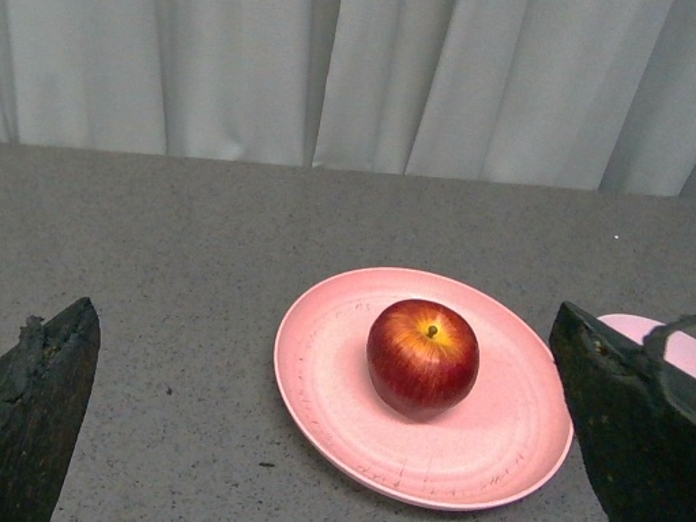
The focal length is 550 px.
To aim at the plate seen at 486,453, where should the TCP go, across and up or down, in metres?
0.144 m to the right; 0.269 m down.
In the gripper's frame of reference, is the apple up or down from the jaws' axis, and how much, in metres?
0.196 m down.
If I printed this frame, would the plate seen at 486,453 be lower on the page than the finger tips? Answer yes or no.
Yes.
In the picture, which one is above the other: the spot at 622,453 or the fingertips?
The fingertips.
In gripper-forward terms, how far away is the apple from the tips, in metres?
0.197 m.
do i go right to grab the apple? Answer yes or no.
Yes.
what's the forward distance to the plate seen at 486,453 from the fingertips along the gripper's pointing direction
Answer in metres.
0.170 m.
